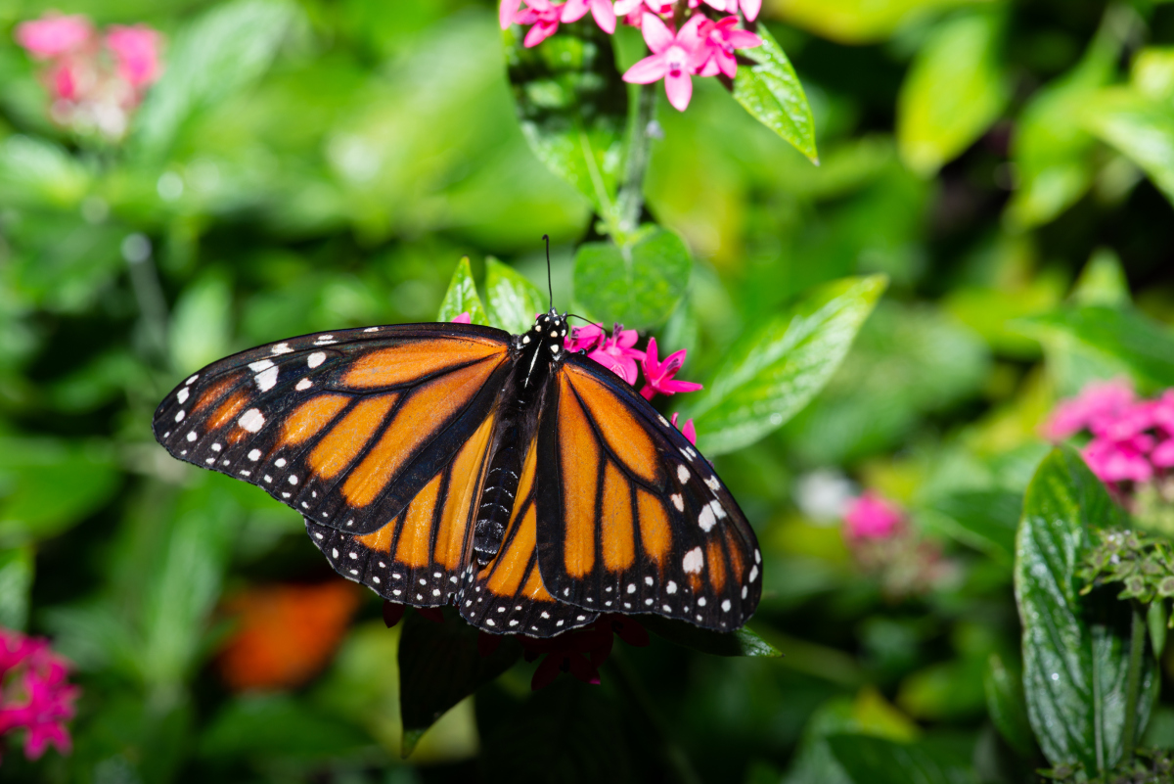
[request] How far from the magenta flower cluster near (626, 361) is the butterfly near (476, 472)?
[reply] 2.9 centimetres
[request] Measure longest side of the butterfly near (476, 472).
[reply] 9.1 centimetres
